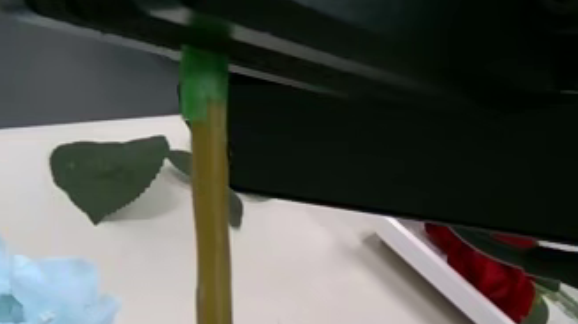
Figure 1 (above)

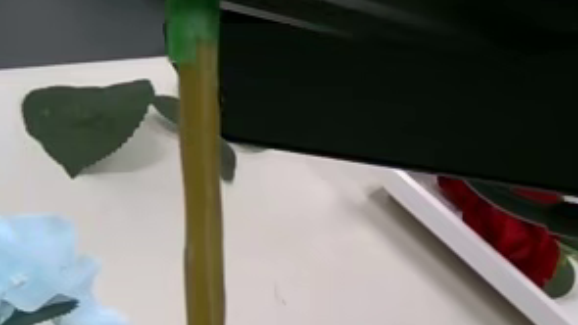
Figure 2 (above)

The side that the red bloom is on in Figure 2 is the right.
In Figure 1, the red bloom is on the right.
